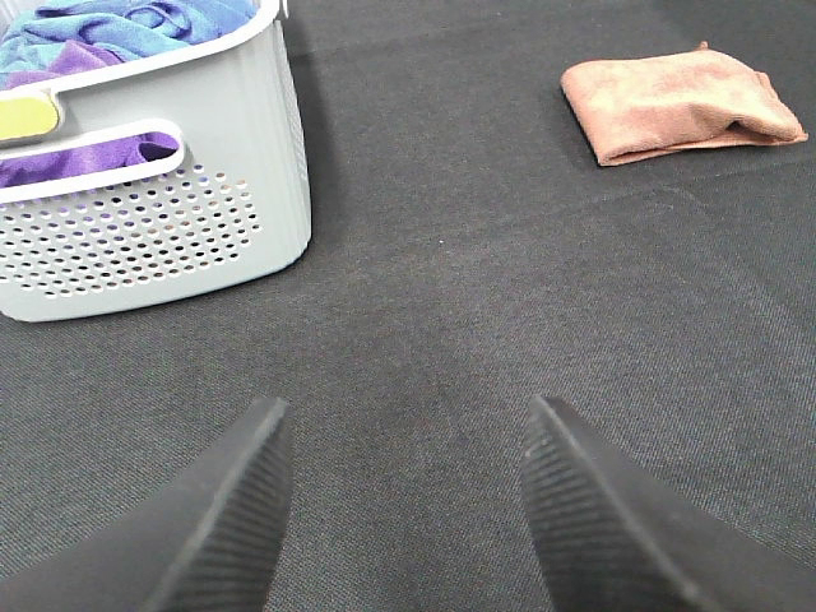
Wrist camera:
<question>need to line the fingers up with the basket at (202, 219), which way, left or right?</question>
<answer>left</answer>
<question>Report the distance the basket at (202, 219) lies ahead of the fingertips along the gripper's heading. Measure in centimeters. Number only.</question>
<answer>29.2</answer>
